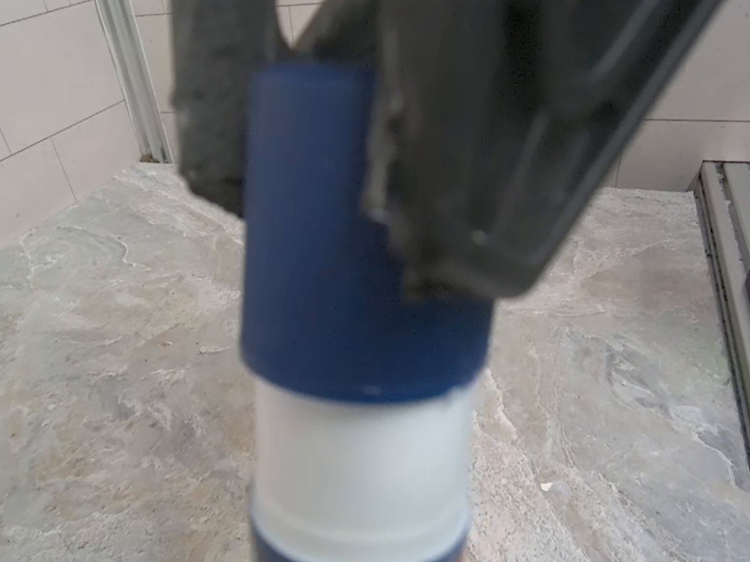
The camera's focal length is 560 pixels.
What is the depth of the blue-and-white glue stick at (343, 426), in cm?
5.7
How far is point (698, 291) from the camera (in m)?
0.434
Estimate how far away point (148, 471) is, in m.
0.358
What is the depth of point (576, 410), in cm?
35.6
